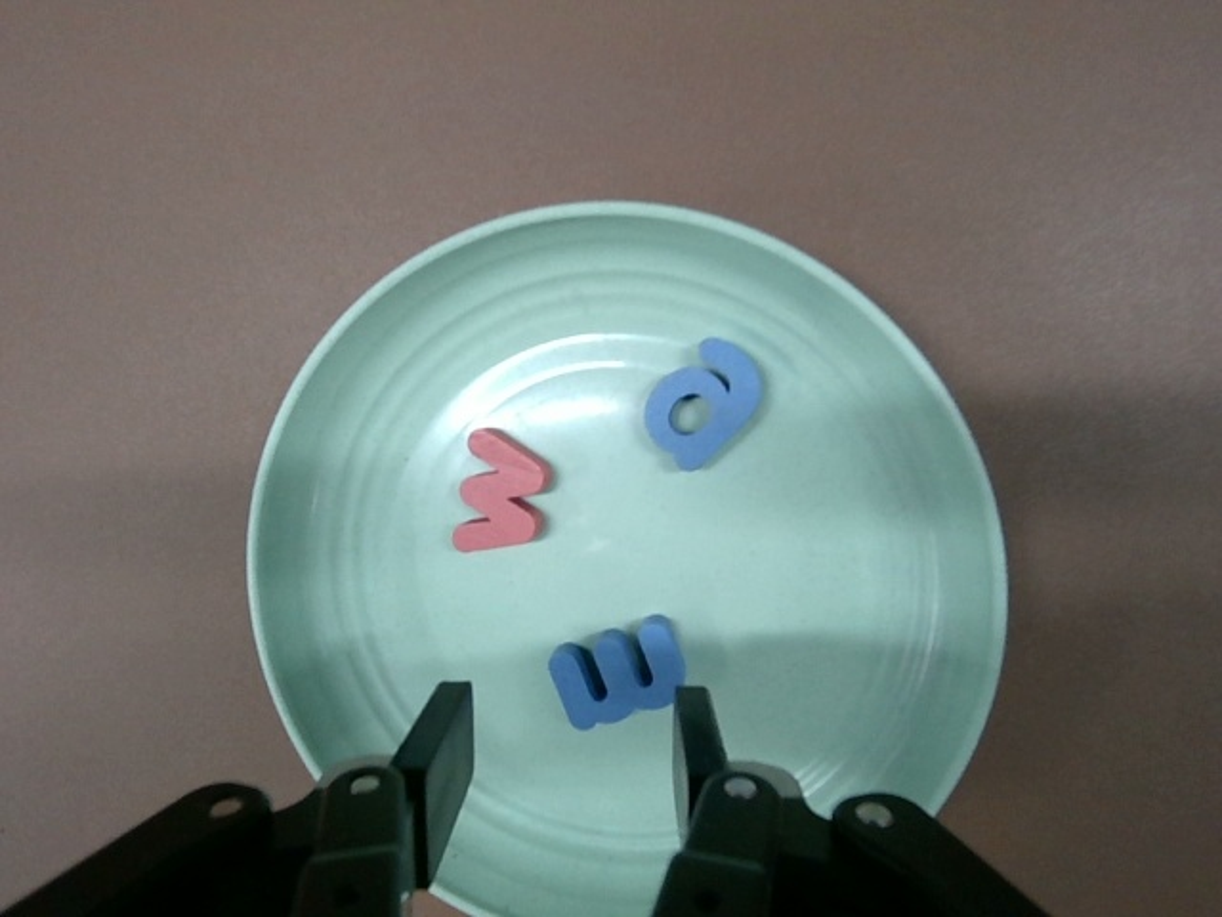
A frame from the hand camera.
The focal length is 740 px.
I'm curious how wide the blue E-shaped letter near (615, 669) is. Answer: 2.4 centimeters
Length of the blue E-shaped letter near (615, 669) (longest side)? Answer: 3.7 centimeters
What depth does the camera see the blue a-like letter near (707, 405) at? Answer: 20.1 centimeters
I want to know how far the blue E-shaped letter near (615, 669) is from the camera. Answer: 21.1 centimeters
